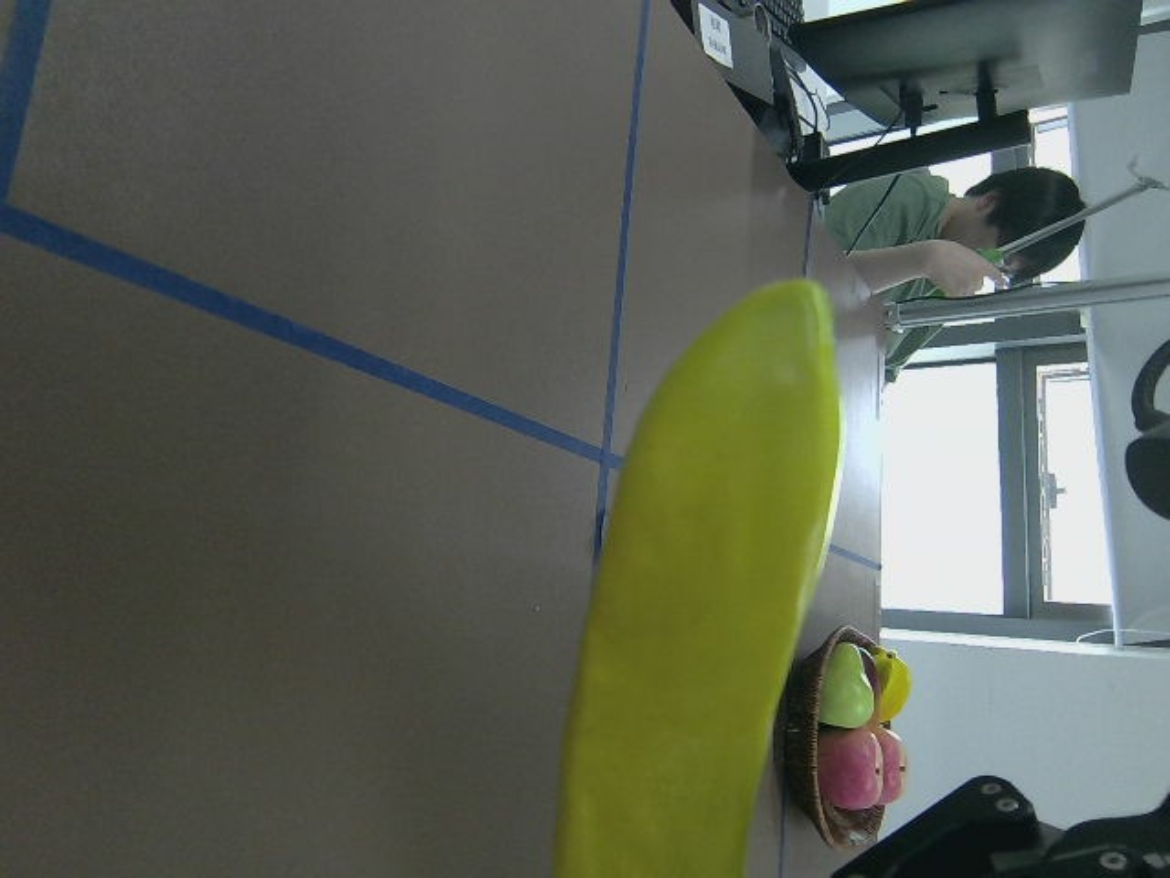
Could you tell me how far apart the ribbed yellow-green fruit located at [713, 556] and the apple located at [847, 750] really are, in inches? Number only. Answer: 33.4
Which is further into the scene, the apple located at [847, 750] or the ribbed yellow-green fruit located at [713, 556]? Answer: apple
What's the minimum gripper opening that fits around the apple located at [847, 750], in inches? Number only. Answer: 2.7
